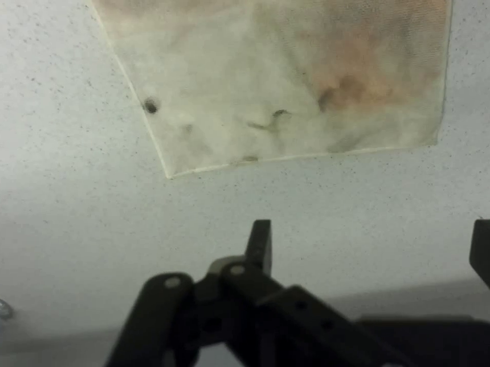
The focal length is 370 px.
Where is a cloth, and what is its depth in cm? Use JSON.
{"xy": [274, 79], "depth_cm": 34.3}
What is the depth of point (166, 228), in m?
0.48
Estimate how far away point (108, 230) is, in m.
0.48
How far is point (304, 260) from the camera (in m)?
0.53
